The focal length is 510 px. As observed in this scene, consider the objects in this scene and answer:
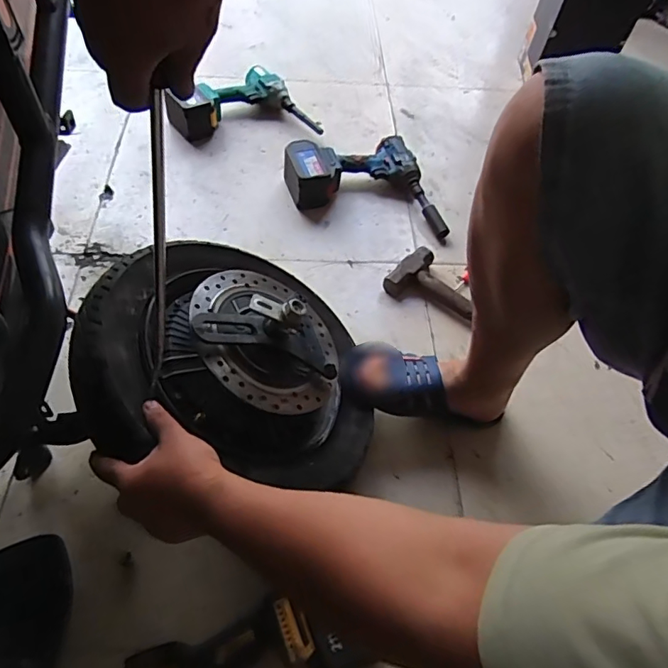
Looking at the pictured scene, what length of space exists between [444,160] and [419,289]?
1.241 ft

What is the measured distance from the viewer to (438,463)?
2.345 ft

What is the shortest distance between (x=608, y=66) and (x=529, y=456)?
21.26 inches

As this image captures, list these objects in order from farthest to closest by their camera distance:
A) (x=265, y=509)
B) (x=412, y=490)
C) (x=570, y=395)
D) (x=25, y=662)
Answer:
(x=570, y=395) > (x=412, y=490) > (x=25, y=662) > (x=265, y=509)

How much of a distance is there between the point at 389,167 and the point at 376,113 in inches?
9.92

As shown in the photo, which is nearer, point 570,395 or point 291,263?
point 570,395

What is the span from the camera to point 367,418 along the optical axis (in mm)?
673

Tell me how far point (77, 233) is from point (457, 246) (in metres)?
0.684

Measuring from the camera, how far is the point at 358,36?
1.338 meters

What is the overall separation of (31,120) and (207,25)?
0.174m

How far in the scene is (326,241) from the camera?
93.9 centimetres

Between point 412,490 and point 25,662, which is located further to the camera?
point 412,490

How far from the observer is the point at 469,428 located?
749 millimetres

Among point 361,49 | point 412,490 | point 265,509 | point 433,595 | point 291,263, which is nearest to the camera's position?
point 433,595

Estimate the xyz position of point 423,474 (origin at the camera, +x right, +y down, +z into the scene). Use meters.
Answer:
(0.121, 0.192, 0.701)

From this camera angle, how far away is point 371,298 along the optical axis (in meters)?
0.871

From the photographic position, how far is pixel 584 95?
0.355 meters

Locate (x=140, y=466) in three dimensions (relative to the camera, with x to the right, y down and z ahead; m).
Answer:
(-0.173, 0.119, 0.450)

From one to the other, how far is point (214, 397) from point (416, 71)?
1073 millimetres

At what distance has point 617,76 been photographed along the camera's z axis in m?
0.356

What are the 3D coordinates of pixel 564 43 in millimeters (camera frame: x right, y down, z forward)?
(514, -648, 1170)

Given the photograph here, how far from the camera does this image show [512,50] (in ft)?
4.510

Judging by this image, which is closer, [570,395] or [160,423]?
[160,423]
